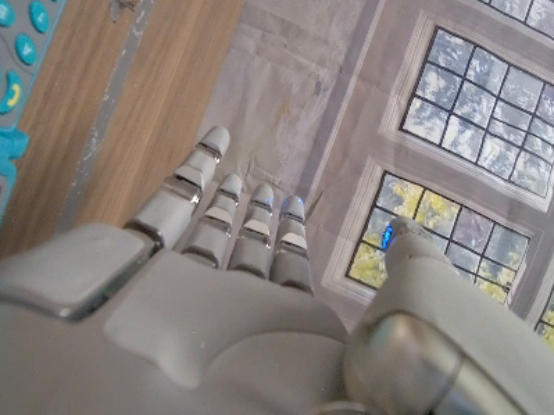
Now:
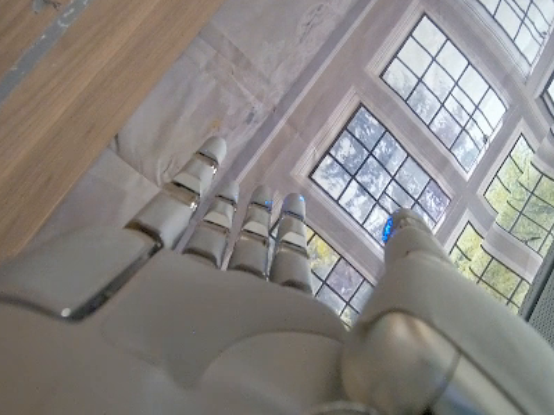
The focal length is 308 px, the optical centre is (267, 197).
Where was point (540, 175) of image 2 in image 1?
out of view
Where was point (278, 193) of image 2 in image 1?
[371, 158]
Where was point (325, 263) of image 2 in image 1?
[445, 218]
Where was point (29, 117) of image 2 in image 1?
[125, 152]
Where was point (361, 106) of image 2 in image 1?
[438, 29]
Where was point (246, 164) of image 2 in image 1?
[328, 138]
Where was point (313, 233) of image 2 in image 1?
[422, 190]
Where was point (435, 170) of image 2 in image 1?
[547, 70]
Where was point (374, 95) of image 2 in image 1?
[449, 11]
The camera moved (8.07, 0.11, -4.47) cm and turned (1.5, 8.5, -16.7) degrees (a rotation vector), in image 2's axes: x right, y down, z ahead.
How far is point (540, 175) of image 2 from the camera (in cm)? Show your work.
Same point in image 1: out of view, so can't triangulate
Depth ≈ 74.7 cm
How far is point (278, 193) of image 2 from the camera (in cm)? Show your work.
Same point in image 1: (371, 158)
Lens distortion: small
Without the rotation = (371, 158) rotated by (-1.5, -8.5, 16.7) degrees = (328, 191)
Disparity in x = 328 - 278 = 50 px
Pixels from centre = 328 - 267 = 61 px
Depth = (focal length · move right - pixels from centre · move ahead) / disparity = (308 · 8.07 - 61 · (-4.47)) / 50 = (2485.56 - (-272.67)) / 50 = 2758.23 / 50 = 55.2 cm
